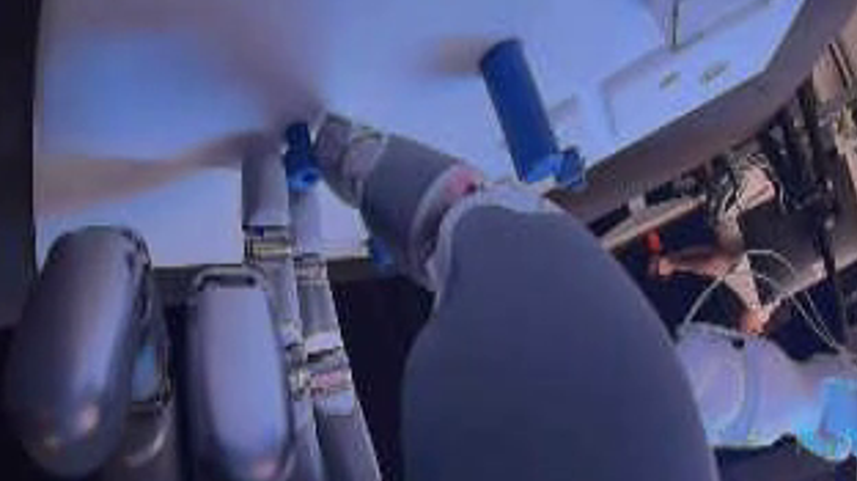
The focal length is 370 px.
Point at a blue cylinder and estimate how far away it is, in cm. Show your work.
Position in the image: (512, 86)
Opposite edges: (494, 44), (544, 176)
Size in the image = √((544 − 494)² + (176 − 44)²) = 141 px
Real size ≈ 4.1 cm
Depth = focal length × real size / size in the image = 370 × 4.1 / 141 = 10.8 cm
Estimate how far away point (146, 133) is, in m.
0.098
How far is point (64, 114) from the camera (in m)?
0.075
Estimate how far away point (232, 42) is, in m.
0.086
